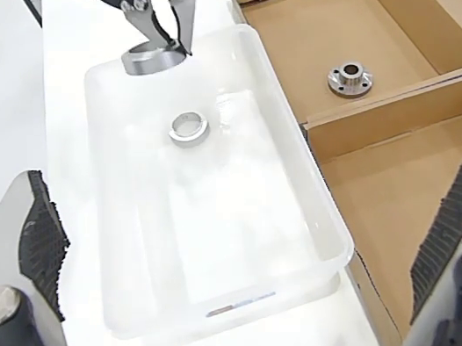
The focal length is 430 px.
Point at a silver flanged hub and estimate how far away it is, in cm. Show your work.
Pixel: (350, 77)
Edge pixels: (328, 79), (371, 79)
Span in the image = 371 - 328 = 43 px
Physical span ≈ 5.5 cm
Distance from the camera = focal length · physical span / span in the image = 430 · 5.5 / 43 = 55.0 cm
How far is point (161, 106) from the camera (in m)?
0.54
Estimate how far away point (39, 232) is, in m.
0.10
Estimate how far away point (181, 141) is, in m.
0.51
